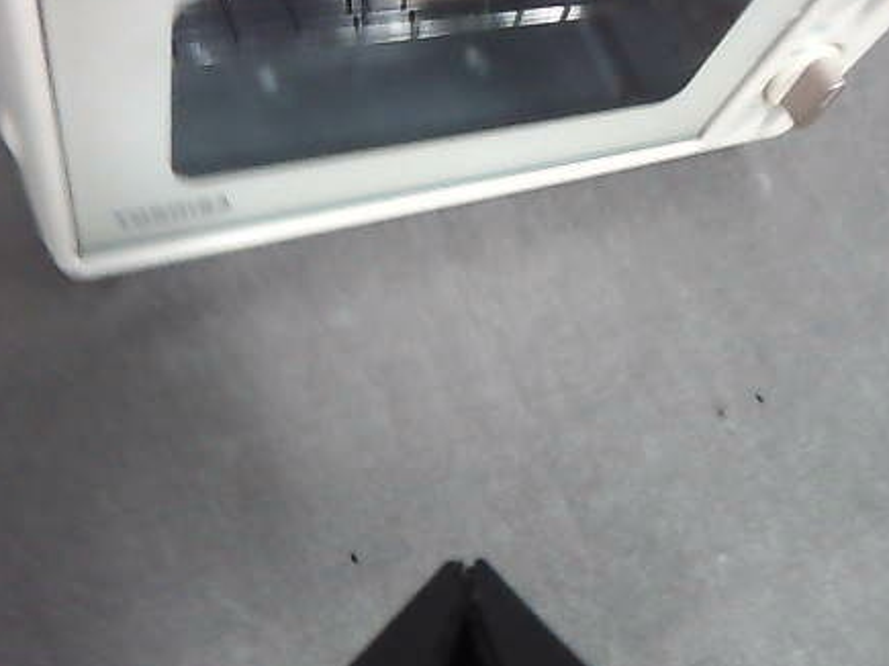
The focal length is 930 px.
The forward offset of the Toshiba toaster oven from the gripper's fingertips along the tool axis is 12 in.
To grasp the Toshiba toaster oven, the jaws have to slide right.
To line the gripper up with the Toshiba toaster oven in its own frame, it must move 3 in up.
